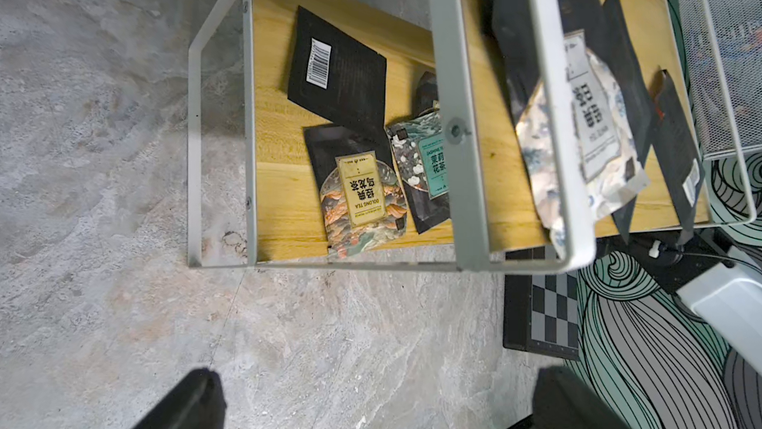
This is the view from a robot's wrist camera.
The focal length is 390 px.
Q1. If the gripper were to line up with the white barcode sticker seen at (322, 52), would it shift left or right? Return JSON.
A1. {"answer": "left"}

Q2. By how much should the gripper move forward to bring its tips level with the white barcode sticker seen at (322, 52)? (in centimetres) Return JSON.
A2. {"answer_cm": 23.9}

